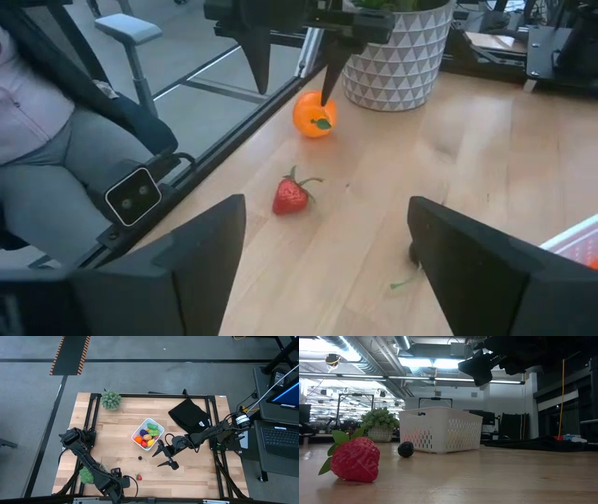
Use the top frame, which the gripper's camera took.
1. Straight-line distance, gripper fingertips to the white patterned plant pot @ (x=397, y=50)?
303 mm
